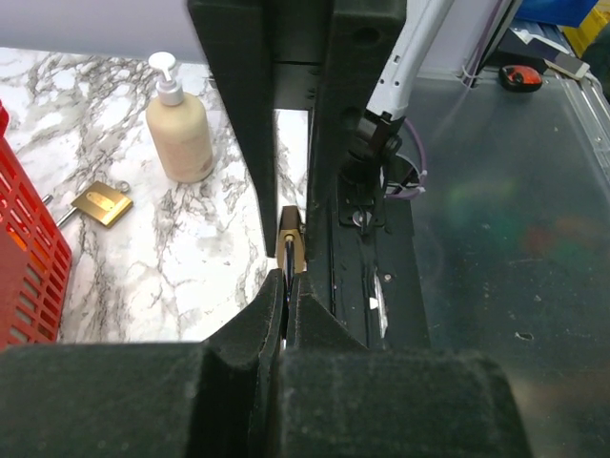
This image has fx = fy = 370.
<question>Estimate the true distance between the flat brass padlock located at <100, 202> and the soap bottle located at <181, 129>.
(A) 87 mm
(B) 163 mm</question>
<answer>B</answer>
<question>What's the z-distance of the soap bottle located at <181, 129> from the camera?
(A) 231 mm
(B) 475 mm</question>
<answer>B</answer>
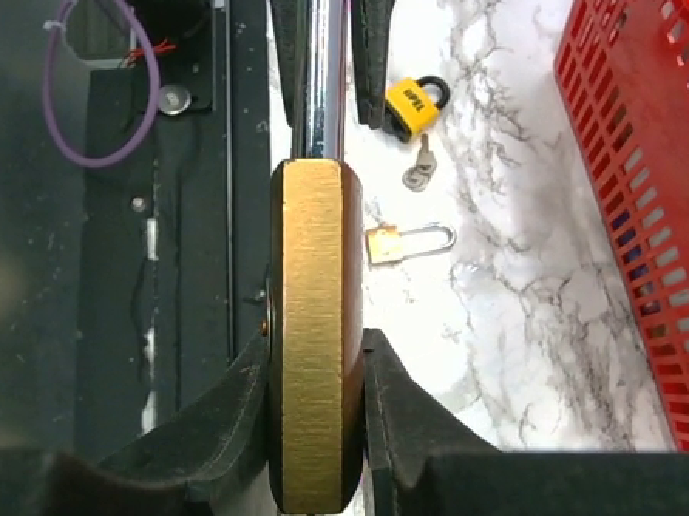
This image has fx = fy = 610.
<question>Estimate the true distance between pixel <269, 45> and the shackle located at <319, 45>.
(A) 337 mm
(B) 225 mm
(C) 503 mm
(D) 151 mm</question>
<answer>C</answer>
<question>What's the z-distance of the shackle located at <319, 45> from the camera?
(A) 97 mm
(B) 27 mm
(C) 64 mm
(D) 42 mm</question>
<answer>A</answer>
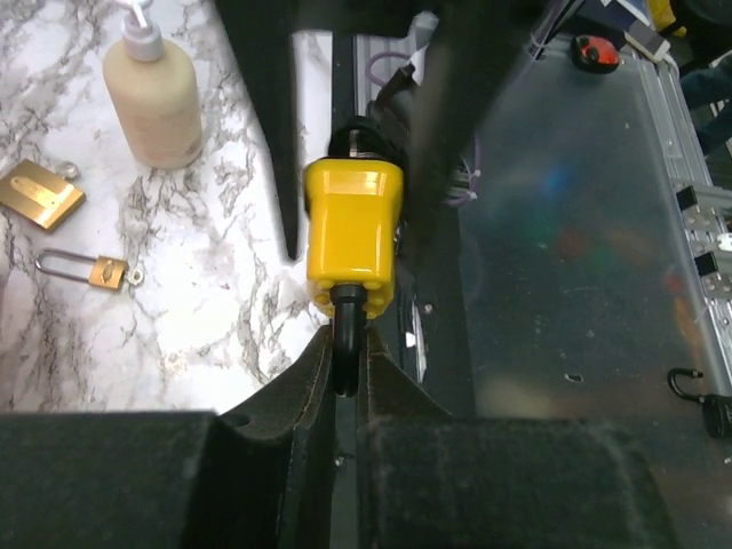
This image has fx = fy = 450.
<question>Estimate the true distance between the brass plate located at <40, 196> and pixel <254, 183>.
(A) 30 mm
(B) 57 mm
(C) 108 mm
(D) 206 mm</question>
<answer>D</answer>
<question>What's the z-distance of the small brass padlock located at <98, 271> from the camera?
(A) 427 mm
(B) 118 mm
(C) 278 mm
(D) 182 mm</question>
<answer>A</answer>
